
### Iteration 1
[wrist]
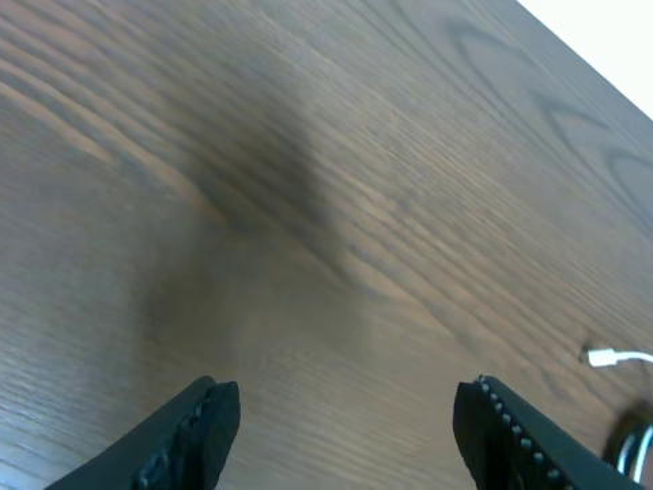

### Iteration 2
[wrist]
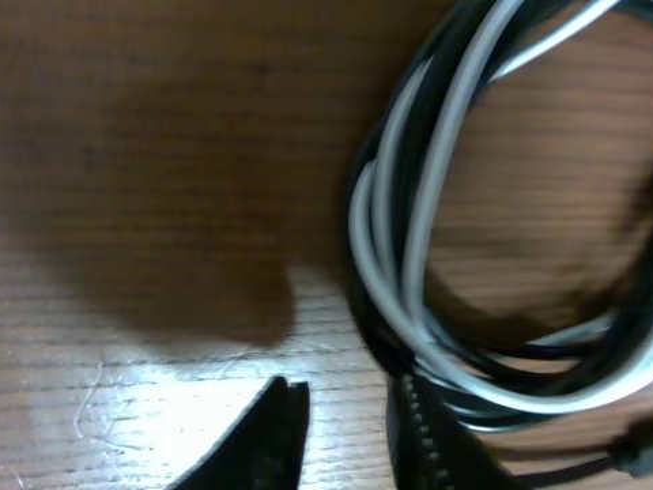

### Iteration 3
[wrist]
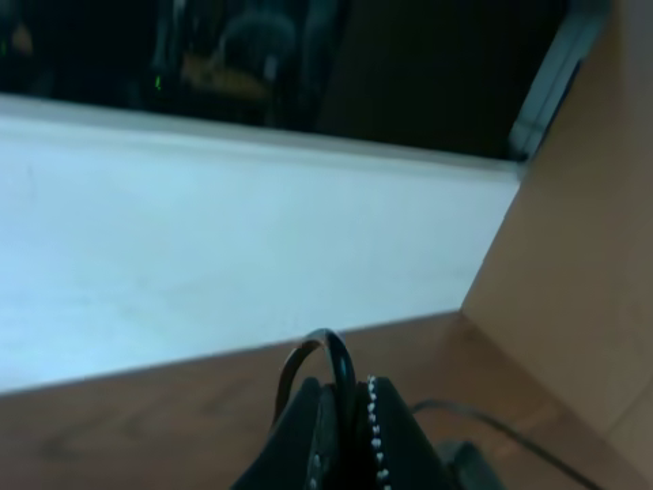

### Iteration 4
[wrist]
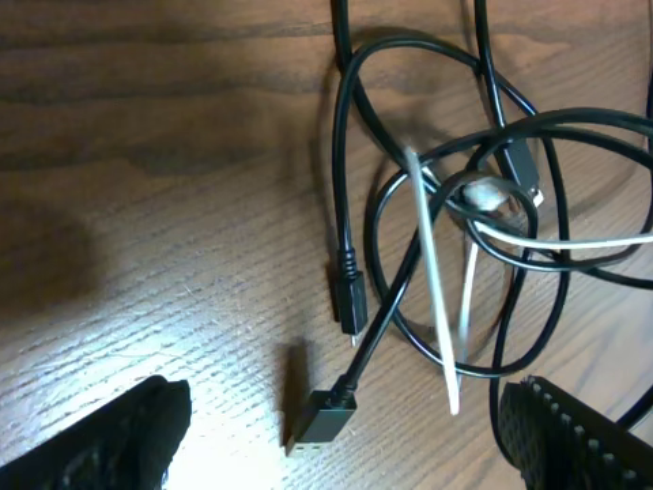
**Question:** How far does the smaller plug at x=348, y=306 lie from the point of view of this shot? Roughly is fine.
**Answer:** 16 centimetres

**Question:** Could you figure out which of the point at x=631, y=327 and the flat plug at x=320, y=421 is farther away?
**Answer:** the point at x=631, y=327

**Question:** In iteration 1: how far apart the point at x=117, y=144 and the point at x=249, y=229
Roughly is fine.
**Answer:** 8 centimetres

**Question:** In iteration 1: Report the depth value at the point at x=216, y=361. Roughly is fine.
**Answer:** 22 centimetres

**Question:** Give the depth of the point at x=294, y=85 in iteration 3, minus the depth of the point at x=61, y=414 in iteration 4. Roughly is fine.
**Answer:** 52 centimetres

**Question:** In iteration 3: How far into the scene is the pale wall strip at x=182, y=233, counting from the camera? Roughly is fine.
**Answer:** 60 centimetres

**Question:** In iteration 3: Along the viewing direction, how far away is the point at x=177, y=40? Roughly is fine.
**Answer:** 54 centimetres

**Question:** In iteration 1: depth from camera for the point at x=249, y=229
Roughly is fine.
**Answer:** 24 centimetres

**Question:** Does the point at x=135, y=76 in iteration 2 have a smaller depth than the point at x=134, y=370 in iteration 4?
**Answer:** yep

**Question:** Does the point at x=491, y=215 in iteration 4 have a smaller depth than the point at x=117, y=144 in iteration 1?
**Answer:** yep

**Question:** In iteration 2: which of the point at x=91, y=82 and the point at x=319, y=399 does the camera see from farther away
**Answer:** the point at x=319, y=399

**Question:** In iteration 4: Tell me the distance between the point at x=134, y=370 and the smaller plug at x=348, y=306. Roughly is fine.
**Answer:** 7 centimetres

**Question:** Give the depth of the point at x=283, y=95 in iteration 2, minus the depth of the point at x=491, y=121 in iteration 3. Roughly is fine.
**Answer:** -79 centimetres

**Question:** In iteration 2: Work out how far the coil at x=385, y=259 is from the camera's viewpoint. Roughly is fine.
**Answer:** 9 centimetres

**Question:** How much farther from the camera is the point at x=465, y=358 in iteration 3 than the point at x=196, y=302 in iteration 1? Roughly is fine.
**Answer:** 74 centimetres

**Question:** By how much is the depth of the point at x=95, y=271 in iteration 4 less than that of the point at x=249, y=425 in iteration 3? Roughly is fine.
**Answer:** 54 centimetres

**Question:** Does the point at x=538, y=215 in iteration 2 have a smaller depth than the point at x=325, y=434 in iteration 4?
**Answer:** yep

